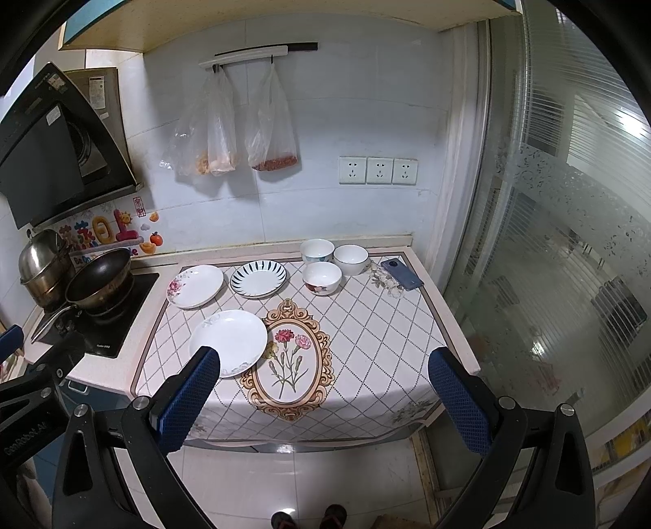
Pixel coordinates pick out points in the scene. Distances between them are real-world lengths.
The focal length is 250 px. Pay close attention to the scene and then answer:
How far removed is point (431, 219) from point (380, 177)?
0.246 metres

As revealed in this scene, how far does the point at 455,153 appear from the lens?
0.586 m

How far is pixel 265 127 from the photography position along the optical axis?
1.915 feet

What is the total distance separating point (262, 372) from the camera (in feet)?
1.731

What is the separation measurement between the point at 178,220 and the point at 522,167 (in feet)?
3.483

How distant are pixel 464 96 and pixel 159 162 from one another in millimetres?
937

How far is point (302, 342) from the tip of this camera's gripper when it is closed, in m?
0.486

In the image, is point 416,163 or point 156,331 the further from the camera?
point 416,163

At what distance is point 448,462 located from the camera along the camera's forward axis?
27.56 inches

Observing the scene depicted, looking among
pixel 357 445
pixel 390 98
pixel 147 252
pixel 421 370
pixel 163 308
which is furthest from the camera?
pixel 357 445

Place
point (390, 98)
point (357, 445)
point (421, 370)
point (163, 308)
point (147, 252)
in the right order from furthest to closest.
point (357, 445) > point (147, 252) > point (163, 308) > point (390, 98) > point (421, 370)

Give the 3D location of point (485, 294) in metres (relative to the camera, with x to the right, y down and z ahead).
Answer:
(0.488, 0.055, 0.650)

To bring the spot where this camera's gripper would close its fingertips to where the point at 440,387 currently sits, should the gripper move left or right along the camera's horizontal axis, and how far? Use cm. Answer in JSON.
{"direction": "right", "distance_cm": 5.1}

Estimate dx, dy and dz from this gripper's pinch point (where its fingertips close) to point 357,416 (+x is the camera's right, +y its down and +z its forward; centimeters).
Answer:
(7.5, 29.8, 39.8)

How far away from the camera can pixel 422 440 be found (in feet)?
3.088

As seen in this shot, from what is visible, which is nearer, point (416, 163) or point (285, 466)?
point (416, 163)

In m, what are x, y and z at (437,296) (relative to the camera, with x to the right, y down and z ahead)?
(0.343, 0.062, 0.709)

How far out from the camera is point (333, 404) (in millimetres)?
482

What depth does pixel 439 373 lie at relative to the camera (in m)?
0.099

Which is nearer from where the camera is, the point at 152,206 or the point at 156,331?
the point at 156,331

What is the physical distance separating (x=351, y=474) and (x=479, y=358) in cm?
77.2

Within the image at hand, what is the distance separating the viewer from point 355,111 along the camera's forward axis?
2.002ft

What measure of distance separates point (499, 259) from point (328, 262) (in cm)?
51.4

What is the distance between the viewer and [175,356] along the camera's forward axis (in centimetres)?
54.5

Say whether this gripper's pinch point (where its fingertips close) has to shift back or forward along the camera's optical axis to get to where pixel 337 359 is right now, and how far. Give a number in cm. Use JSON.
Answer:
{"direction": "forward", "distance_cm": 42.5}

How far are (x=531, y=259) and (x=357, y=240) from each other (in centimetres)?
59.4

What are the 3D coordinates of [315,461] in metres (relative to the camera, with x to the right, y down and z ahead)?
(-0.044, 0.860, 0.934)
